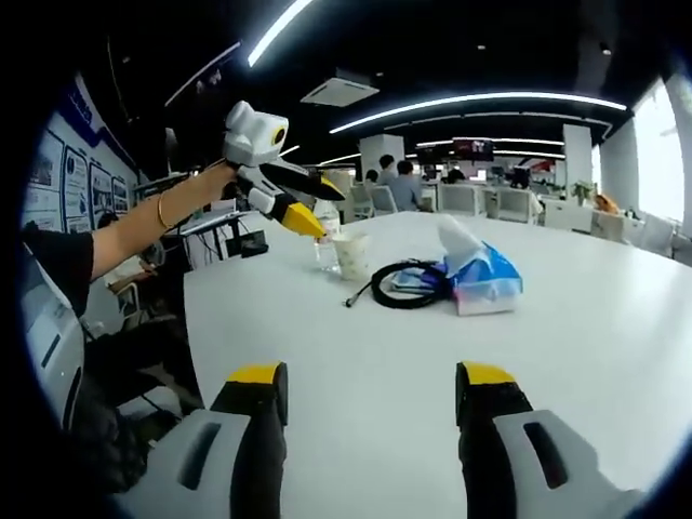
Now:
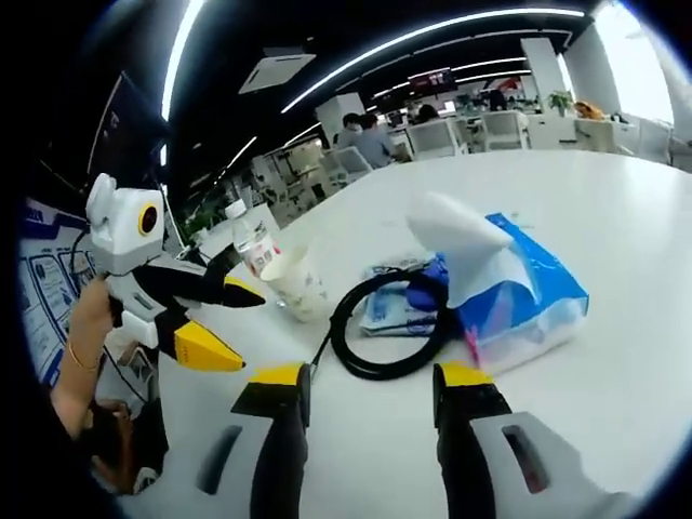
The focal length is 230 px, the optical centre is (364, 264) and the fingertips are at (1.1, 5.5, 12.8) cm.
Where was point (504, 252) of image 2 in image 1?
[480, 250]
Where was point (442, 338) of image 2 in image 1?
[439, 297]
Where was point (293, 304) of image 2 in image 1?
[347, 263]
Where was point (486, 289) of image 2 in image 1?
[467, 263]
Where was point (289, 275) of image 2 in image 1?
[353, 242]
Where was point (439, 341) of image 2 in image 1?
[436, 297]
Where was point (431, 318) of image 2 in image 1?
[434, 287]
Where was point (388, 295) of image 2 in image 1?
[409, 274]
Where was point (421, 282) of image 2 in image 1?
[430, 271]
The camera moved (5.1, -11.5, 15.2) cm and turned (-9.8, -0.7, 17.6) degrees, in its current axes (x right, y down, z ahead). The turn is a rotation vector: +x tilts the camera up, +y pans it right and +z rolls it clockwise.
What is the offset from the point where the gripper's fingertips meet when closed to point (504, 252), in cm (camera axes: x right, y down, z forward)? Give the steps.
Match in image 1: (480, 250)
Lens distortion: too large to triangulate
Estimated depth ≈ 14.1 cm
Right of the camera ≈ 10.0 cm
Down from the camera ≈ -0.9 cm
Offset = (right, down, depth) - fingertips = (10.0, -0.9, 14.1) - (1.1, 5.5, 12.8) = (8.9, -6.4, 1.3) cm
Between the fingers? no
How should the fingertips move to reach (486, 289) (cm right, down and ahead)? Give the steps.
Match in image 1: (467, 263)
Lens distortion: too large to triangulate
Estimated depth ≈ 14.3 cm
Right of the camera ≈ 8.5 cm
Down from the camera ≈ 1.7 cm
Offset = (right, down, depth) - fingertips = (8.5, 1.7, 14.3) - (1.1, 5.5, 12.8) = (7.4, -3.8, 1.5) cm
Between the fingers? no
